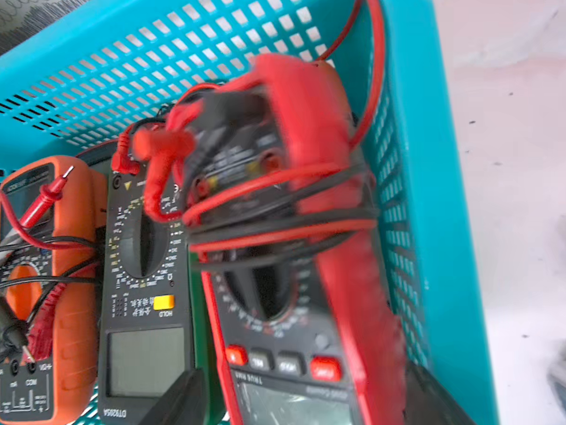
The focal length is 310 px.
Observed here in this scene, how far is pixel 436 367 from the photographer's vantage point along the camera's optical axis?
9.7cm

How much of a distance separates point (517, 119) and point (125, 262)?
0.253 metres

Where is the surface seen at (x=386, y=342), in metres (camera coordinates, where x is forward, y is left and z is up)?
(0.111, -0.037, -0.044)

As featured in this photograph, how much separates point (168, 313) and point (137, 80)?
145mm

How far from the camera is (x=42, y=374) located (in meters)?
0.214

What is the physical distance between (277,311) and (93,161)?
0.238 meters

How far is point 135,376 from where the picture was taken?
0.639ft

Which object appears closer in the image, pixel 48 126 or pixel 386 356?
pixel 386 356

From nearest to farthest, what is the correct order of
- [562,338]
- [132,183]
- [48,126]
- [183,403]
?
[183,403]
[562,338]
[132,183]
[48,126]

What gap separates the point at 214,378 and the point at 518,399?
171 mm

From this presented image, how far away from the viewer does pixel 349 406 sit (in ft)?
0.360

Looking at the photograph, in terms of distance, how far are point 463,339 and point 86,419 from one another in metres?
0.274

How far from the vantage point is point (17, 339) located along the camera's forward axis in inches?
7.61

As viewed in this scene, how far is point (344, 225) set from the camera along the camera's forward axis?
0.323 feet

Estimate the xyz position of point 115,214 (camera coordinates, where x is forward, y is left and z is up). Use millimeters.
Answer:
(224, 115, -1)

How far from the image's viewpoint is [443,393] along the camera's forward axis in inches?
3.13

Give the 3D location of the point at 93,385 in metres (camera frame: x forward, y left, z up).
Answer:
(0.227, 0.131, -0.112)

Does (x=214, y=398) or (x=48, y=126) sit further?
(x=48, y=126)

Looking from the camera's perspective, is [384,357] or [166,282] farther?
[166,282]

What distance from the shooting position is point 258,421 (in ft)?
0.451

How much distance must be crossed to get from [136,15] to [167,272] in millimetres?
134

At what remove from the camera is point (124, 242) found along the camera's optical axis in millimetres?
214

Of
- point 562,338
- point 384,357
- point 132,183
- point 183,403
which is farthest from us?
point 132,183
